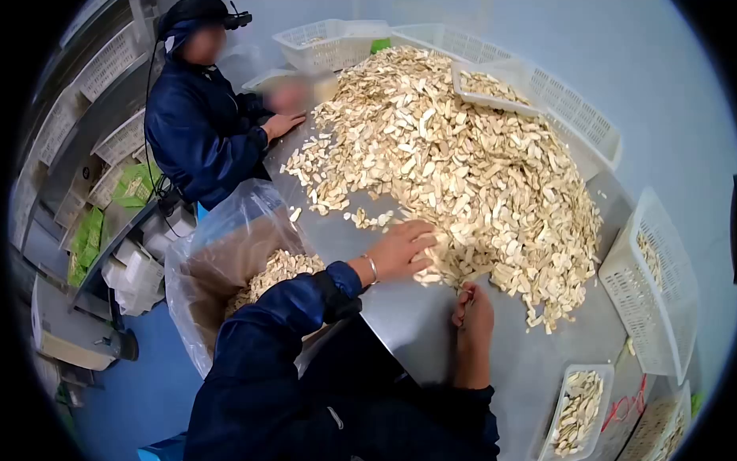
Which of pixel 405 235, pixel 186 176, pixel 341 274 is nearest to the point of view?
pixel 341 274

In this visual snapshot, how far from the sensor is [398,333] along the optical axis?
430 millimetres

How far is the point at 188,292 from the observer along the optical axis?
1.803 ft

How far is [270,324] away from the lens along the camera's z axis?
1.037ft

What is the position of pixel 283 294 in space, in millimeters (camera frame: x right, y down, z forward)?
(-130, 98, 348)

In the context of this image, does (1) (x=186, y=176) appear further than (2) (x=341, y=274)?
Yes

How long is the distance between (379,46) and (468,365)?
1.380 m

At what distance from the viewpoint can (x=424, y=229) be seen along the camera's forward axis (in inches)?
19.33

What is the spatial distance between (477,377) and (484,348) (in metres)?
0.054

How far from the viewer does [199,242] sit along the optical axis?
60.6cm

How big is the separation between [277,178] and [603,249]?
99.3 cm

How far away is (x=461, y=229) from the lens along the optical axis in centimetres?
50.5

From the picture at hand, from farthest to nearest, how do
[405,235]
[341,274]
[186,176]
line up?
[186,176]
[405,235]
[341,274]

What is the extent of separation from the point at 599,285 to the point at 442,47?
4.298ft

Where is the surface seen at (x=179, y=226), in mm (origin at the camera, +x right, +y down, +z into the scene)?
(-1084, -20, 1076)

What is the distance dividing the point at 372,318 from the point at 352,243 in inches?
6.80

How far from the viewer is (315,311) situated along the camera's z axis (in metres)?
0.365

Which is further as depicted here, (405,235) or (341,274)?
(405,235)

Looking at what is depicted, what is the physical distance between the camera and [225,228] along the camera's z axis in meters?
0.679

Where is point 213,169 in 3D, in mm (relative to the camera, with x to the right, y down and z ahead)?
(-415, -162, 536)

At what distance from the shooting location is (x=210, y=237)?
0.631 meters

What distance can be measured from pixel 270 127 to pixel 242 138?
0.378 feet

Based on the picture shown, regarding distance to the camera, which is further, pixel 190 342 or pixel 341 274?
pixel 190 342
